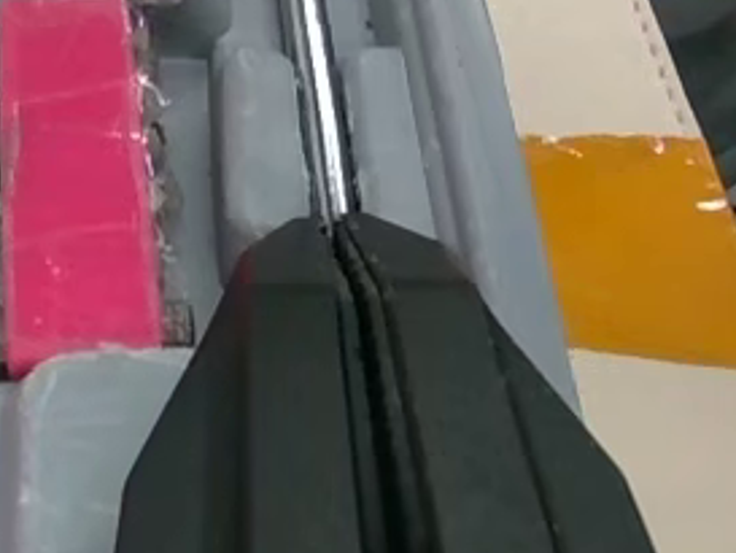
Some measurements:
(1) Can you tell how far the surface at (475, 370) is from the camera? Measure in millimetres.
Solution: The depth is 73 millimetres.
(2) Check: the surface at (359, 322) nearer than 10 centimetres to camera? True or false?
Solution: True
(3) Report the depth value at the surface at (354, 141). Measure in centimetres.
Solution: Looks like 12.3 centimetres.
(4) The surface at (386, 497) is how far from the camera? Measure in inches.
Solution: 2.6 inches from the camera.
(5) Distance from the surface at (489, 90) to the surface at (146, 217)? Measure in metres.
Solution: approx 0.042 metres
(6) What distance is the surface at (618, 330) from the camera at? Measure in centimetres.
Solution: Depth: 13.5 centimetres.
